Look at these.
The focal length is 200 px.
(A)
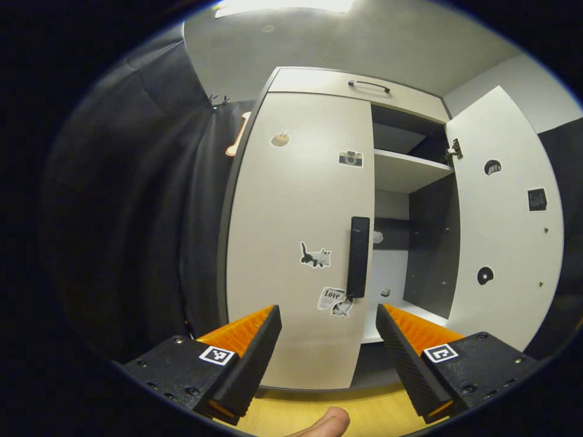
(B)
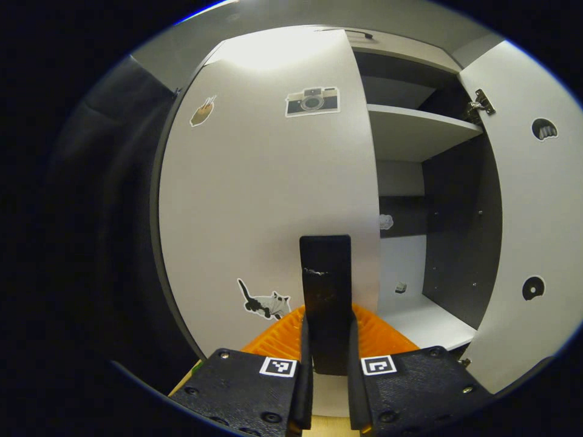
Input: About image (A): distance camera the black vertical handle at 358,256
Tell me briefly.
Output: 268 millimeters from the camera.
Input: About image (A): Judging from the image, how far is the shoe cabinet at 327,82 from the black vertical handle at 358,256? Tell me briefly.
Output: approx 467 millimeters
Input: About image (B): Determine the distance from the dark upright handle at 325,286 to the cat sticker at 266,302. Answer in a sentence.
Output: The distance is about 101 millimeters.
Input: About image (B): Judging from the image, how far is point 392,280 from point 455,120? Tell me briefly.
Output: roughly 472 millimeters
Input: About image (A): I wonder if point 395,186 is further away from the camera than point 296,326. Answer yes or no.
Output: yes
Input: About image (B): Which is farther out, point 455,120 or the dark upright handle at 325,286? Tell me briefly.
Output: Point 455,120, I'd say.
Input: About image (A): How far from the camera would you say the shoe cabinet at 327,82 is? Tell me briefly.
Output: About 370 millimeters.
